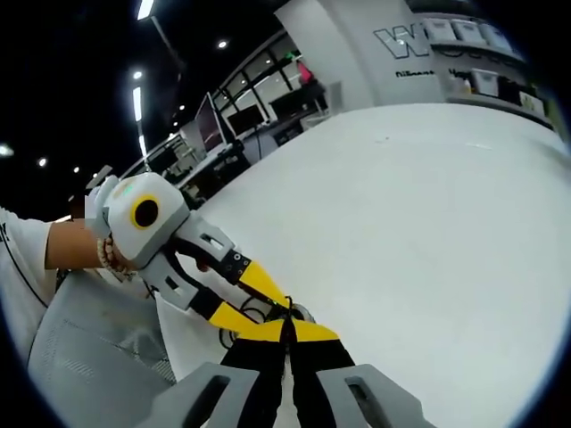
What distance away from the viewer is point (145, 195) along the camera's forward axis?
115 mm

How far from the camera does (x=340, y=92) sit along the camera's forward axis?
1718mm

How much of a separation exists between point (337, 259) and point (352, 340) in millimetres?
89

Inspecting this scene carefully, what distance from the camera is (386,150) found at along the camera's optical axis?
1.110ft

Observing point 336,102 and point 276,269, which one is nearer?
point 276,269

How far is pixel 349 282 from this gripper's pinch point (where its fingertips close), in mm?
66

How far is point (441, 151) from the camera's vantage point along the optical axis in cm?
25.2

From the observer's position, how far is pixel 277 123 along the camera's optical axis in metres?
2.11

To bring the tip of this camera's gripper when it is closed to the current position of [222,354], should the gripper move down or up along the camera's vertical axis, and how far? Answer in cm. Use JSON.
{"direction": "down", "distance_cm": 6.7}

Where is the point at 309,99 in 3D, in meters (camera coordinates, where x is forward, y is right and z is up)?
(2.052, 0.269, 1.667)

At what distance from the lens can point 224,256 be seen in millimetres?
152

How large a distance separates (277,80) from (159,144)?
335.9 centimetres

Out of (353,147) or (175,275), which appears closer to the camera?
(175,275)

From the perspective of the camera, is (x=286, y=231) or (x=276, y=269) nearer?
(x=276, y=269)

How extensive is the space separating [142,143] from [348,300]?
5.29m

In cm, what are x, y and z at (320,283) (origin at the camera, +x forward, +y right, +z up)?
(17.7, 3.1, -5.4)

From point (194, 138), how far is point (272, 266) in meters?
5.28

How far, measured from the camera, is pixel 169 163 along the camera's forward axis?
2.73 m

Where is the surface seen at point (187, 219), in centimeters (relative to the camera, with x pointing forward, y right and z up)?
(16.6, -9.8, 0.7)

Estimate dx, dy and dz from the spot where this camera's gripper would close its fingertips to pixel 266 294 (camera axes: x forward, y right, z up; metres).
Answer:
(0.015, -0.021, 0.009)

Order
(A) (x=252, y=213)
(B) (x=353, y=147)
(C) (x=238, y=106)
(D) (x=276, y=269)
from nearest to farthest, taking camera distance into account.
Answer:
(D) (x=276, y=269) → (A) (x=252, y=213) → (B) (x=353, y=147) → (C) (x=238, y=106)

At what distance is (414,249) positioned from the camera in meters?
0.15

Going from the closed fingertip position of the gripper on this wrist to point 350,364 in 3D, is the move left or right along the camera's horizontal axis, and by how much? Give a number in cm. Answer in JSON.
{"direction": "right", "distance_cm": 2.0}

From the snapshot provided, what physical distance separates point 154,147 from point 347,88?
4688 millimetres

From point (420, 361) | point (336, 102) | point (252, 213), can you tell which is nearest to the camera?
point (420, 361)

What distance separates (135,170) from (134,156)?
15.74 inches

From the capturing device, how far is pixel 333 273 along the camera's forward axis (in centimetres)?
18.0
